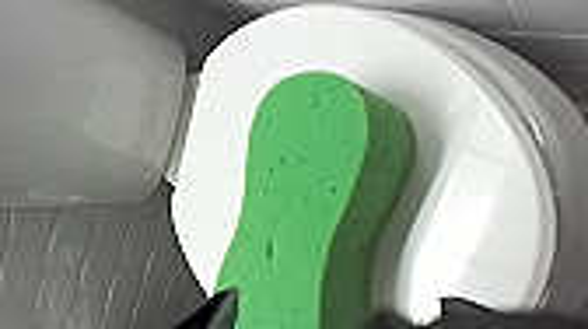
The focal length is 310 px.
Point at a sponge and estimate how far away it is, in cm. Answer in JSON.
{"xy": [306, 201], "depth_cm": 21.8}
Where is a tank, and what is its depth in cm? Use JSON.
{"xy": [78, 96], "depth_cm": 47.4}
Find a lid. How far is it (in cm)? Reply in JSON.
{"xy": [463, 176], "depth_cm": 19.0}
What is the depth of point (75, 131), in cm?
48.6
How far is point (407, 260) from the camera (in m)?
0.206
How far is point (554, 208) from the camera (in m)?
0.164
